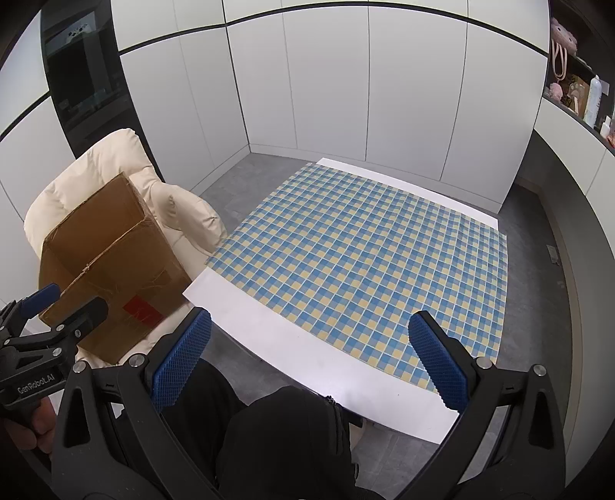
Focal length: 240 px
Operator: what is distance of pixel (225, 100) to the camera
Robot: 129.1 cm
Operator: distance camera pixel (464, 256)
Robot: 42.0 cm
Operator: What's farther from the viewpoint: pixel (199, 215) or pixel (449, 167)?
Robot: pixel (449, 167)
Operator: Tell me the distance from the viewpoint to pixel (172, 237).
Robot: 58.6 cm
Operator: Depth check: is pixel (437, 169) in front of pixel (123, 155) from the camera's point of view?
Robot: no
